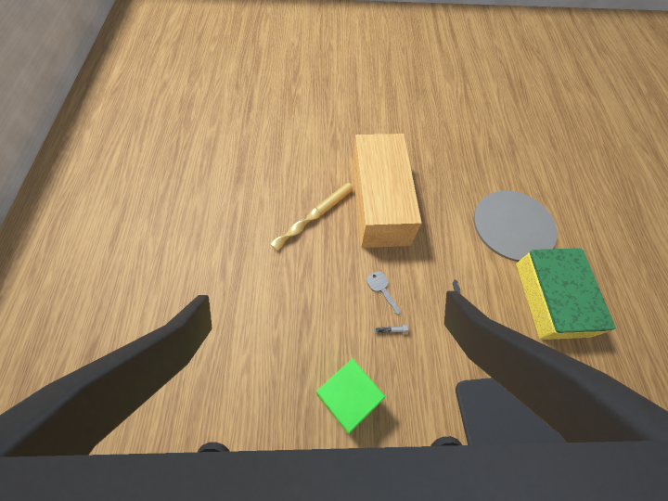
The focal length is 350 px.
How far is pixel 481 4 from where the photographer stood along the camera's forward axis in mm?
624

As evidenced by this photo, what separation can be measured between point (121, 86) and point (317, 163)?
31.6cm

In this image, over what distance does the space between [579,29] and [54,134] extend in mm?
833

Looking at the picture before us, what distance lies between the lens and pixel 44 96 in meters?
0.452

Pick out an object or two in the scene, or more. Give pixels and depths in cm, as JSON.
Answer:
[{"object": "cube", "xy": [350, 395], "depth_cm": 28.6}, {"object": "coaster", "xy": [514, 224], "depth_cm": 41.0}, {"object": "sponge", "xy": [563, 294], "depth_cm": 33.9}, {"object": "key", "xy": [381, 286], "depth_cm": 37.1}, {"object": "block", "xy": [384, 191], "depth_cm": 37.0}, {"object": "bolt", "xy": [401, 328], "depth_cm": 34.7}]

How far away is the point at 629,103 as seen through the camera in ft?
1.696

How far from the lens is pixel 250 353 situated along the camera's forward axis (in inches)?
13.34

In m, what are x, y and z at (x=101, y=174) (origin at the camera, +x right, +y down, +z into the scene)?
(-0.287, -0.093, 0.431)

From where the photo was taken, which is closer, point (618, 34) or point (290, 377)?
point (290, 377)

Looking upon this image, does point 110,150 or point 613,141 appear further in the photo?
point 613,141

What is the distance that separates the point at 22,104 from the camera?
42.0 centimetres

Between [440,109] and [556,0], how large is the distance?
1.182 ft

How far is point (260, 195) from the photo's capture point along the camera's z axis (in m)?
0.424

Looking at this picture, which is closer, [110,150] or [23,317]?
[23,317]

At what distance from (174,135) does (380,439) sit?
435mm

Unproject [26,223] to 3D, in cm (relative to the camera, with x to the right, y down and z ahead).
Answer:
(-35.0, -3.1, 39.7)

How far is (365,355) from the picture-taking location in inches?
13.43

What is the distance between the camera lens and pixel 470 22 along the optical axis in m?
0.598
